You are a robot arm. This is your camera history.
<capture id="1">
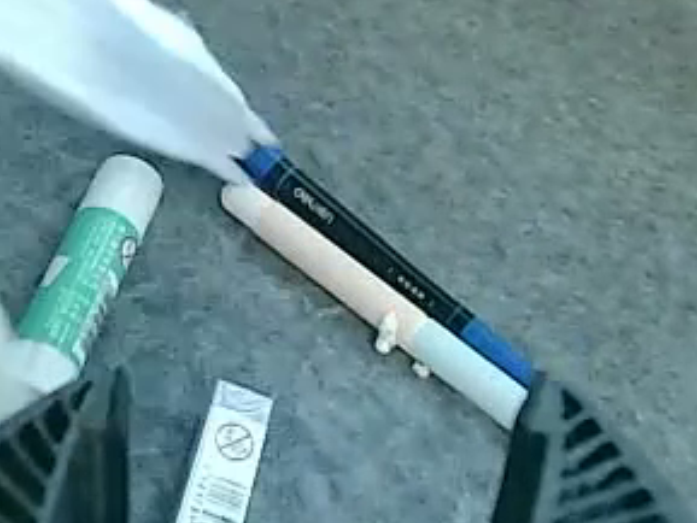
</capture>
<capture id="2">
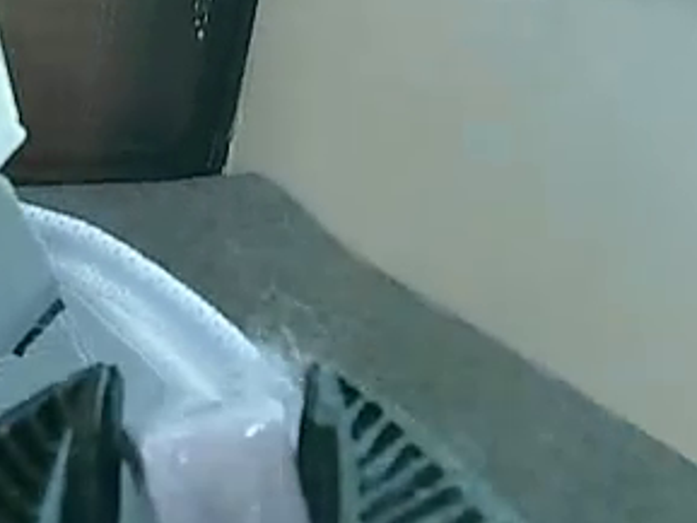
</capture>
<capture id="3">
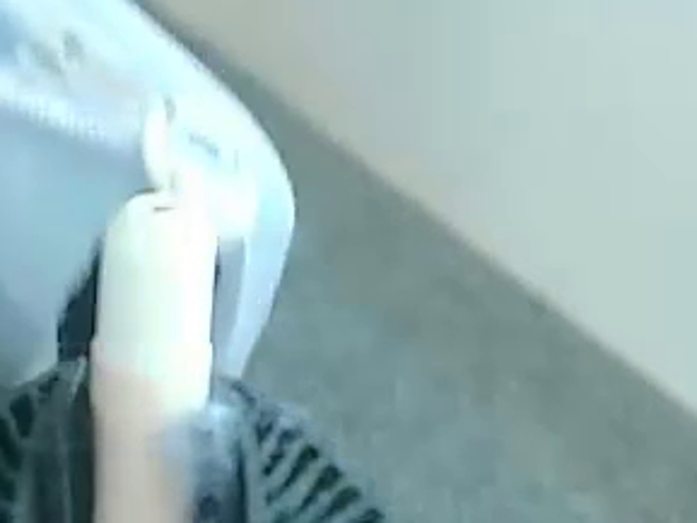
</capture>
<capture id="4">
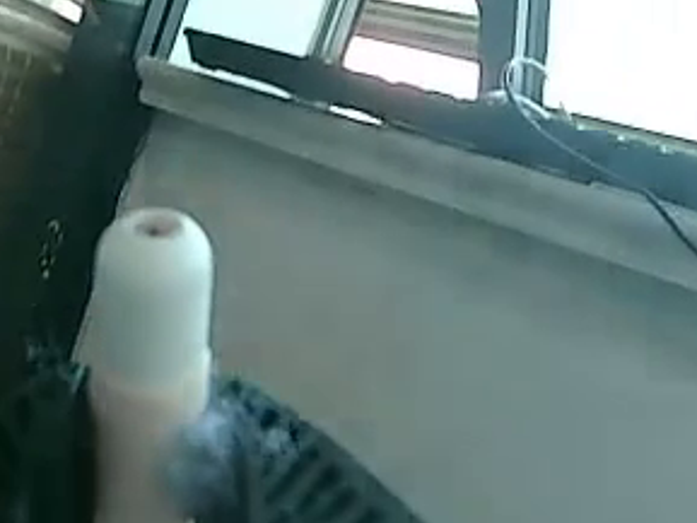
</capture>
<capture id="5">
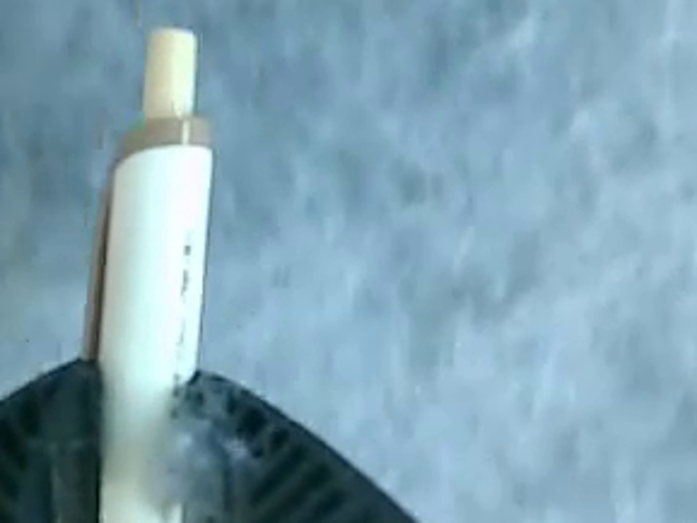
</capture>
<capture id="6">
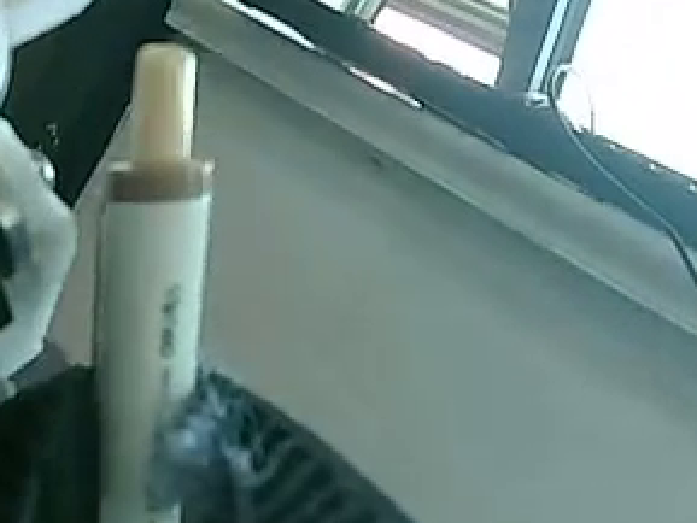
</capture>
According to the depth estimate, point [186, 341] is 12 centimeters from the camera.
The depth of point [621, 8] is 94 centimeters.
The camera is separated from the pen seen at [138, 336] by 12 centimeters.
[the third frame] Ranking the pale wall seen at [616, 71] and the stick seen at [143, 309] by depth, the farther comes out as the pale wall.
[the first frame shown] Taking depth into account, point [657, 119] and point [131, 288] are 22 centimeters apart.
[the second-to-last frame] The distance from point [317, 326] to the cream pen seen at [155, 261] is 4 centimeters.
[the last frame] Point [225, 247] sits 65 centimeters from the camera.
